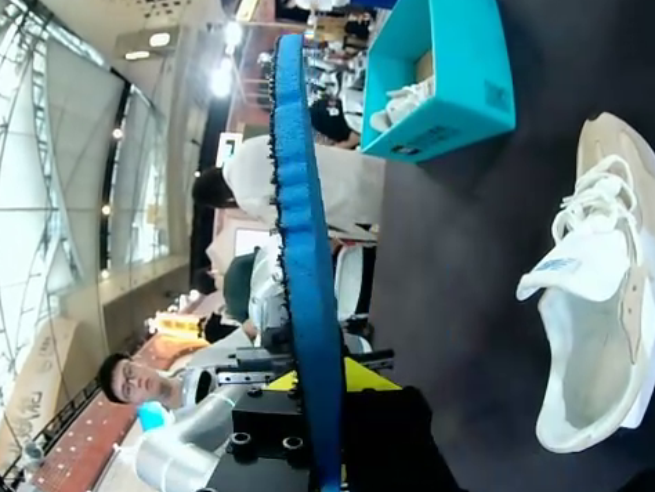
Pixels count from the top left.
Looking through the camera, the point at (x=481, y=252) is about 41 centimetres away.
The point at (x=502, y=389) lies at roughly 31 centimetres from the camera.
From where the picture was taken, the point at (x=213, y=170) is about 127 centimetres away.
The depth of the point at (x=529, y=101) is 29 centimetres.
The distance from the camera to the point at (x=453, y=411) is 41 centimetres.
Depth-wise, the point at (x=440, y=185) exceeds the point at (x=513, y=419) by 28 centimetres.
